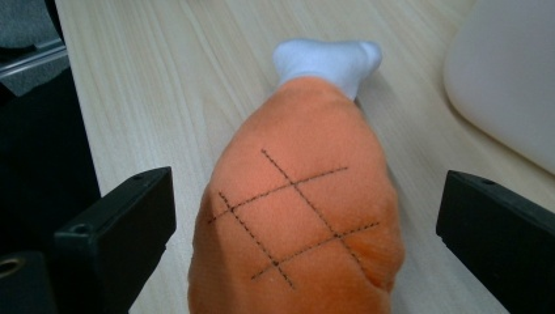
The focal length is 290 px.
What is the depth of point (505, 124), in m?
0.121
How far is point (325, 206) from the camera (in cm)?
8.9
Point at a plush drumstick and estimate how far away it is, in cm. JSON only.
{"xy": [301, 216], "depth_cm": 8.8}
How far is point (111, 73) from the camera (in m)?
0.175
